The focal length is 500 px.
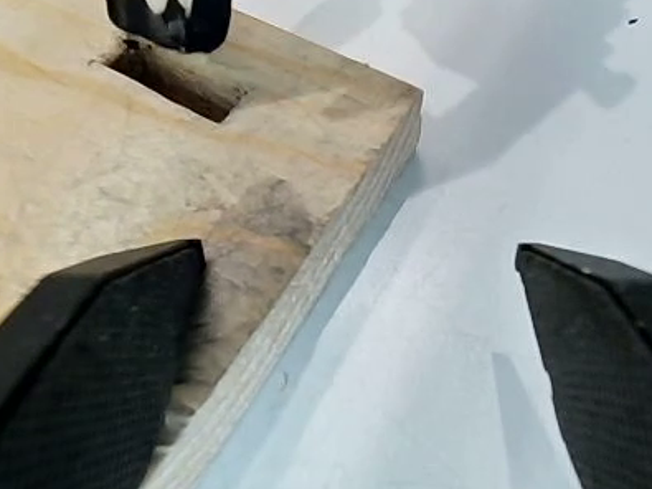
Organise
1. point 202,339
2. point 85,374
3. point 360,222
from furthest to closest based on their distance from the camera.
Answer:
point 360,222 → point 202,339 → point 85,374

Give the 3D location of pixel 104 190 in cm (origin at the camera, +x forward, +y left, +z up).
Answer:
(11.0, 4.7, 1.2)

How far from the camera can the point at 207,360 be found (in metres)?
0.09

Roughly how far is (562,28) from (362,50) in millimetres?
65

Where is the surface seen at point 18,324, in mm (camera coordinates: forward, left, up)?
(65, 38, -10)

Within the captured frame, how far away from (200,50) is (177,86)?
0.02m

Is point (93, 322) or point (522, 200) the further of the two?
point (522, 200)

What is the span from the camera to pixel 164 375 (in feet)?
0.28

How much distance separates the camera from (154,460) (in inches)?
3.27

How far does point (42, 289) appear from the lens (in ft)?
0.23

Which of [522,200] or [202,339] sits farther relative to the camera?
[522,200]

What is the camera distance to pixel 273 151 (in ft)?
0.36

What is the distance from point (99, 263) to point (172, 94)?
0.07m

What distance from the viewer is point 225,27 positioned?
0.12m

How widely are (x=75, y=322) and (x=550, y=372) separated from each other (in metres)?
0.07

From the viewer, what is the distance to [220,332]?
9.2 cm

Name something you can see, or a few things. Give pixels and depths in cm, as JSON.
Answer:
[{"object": "board", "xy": [15, 170], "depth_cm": 11.3}]

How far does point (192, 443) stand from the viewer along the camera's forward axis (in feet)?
0.30
